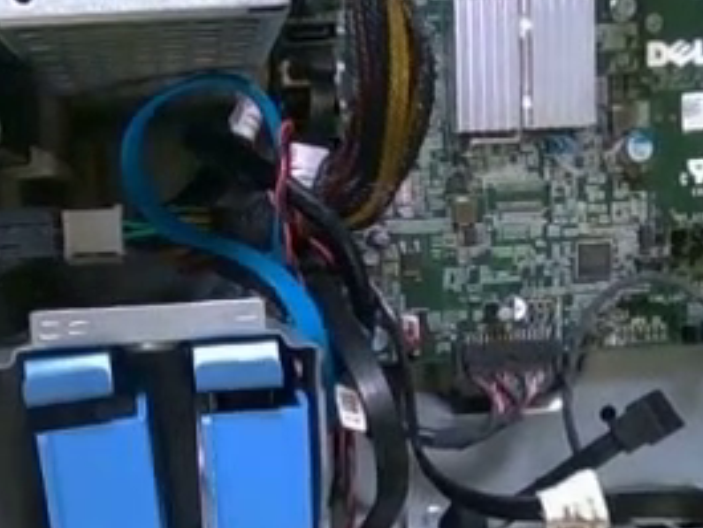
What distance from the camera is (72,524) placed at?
0.19 m

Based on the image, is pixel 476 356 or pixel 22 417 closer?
pixel 22 417

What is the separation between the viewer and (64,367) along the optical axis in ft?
0.62

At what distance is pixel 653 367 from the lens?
0.37m

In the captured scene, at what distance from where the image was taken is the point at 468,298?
343mm

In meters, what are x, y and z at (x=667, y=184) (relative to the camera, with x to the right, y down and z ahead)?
(0.100, -0.024, 0.352)

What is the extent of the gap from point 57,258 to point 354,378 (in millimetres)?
72

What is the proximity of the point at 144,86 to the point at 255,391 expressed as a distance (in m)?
0.09

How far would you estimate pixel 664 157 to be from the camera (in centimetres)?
35.2

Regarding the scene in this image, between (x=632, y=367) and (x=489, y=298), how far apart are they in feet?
0.20

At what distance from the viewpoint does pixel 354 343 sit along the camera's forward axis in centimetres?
24.3

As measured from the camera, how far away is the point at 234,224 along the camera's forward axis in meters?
0.27

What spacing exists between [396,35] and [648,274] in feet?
0.46

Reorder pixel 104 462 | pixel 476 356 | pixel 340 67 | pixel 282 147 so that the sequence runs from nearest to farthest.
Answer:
pixel 104 462, pixel 282 147, pixel 340 67, pixel 476 356

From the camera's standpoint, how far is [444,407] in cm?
34.5

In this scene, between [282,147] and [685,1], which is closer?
[282,147]

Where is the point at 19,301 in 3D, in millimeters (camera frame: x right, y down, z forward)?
(-70, 8, 218)

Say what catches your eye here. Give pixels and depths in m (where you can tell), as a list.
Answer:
- finned silver heatsink (529, 54): 0.337 m
- green circuit board (584, 155): 0.347 m
- thin blue cable (136, 163)
